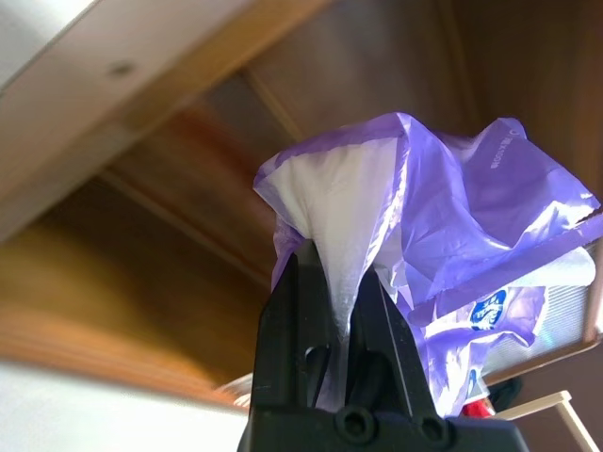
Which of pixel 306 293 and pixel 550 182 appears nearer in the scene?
pixel 306 293

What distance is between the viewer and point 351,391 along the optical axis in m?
0.071

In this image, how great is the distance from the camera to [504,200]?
11.6cm

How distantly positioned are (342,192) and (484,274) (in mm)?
53

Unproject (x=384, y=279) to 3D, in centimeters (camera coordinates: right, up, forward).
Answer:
(2.1, -1.4, 9.5)

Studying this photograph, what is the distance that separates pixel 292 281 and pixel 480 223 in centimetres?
6.7

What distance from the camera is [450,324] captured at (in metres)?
0.123

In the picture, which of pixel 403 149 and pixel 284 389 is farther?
pixel 403 149

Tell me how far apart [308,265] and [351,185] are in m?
0.021

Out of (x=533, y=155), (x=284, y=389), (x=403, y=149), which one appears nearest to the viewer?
(x=284, y=389)

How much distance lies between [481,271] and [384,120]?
0.170ft

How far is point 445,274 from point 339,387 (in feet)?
0.160

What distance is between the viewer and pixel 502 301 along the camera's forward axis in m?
0.137

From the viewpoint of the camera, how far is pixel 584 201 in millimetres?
111

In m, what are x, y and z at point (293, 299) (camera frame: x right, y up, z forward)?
(-0.002, -0.015, 0.075)

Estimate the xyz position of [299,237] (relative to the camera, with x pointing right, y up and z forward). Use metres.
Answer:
(-0.001, -0.003, 0.102)

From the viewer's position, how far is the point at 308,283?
77 mm

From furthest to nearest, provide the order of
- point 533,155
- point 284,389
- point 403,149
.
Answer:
point 533,155 → point 403,149 → point 284,389

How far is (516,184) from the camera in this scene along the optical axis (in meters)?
0.116

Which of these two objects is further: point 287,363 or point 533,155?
point 533,155

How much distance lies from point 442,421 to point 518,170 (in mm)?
90

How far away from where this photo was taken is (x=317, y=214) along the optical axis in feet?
0.291

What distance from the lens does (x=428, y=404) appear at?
6.4cm
